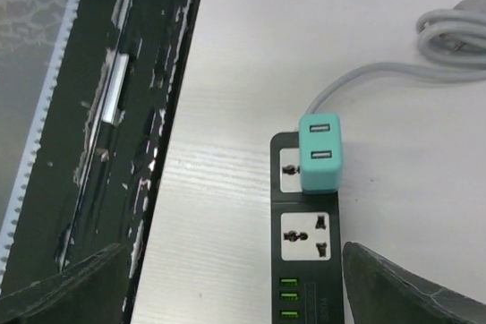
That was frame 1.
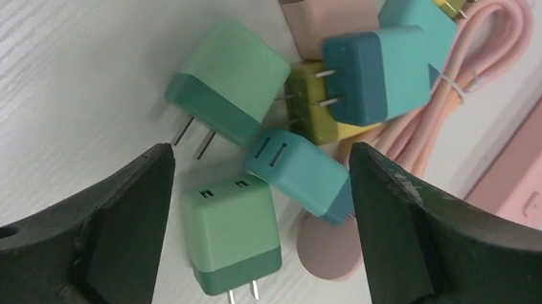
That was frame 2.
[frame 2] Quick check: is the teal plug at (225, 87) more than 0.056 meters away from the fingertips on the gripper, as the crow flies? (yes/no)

no

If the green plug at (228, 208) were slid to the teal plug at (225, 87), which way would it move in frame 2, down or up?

up

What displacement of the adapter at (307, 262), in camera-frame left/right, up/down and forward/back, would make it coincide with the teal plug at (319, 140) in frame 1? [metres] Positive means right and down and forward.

(0.003, -0.080, -0.029)

